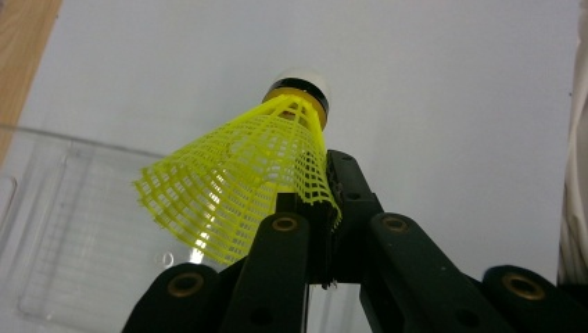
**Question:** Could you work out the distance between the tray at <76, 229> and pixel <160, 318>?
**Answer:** ~28.2 cm

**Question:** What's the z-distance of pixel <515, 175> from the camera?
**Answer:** ~24.7 cm

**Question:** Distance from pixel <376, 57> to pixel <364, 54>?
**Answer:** ~1.2 cm

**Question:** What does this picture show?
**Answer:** A black robotic gripper has hold of a yellow shuttlecock above a white surface, with a clear plastic container nearby.

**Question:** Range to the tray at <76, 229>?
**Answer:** ~27.0 cm

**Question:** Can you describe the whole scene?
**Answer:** A black gripper with jointed fingers reaches in from the bottom of the view and grips the skirt of a bright yellow shuttlecock. Below it is a plain white surface with a clear plastic container on the left. A strip of wood shows in the upper left corner, and some pale fabric-like material is at the right edge.

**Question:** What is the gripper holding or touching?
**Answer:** A yellow shuttlecock

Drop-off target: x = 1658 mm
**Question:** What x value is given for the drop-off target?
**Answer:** The drop-off target's x value is 1658 mm.

